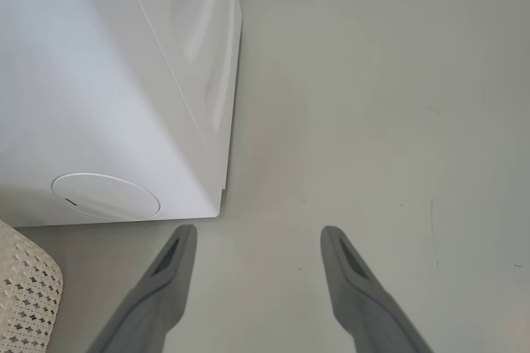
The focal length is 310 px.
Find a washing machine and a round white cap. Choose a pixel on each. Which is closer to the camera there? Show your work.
Washing machine: pixel (31, 81), depth ≈ 18.9 cm
Round white cap: pixel (105, 196), depth ≈ 31.9 cm
Comparison: 18.9 < 31.9
Closer to the camera: washing machine
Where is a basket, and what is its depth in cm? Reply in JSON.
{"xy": [12, 311], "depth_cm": 28.7}
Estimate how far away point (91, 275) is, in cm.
37.8
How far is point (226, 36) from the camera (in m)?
0.437
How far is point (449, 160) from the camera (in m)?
0.360
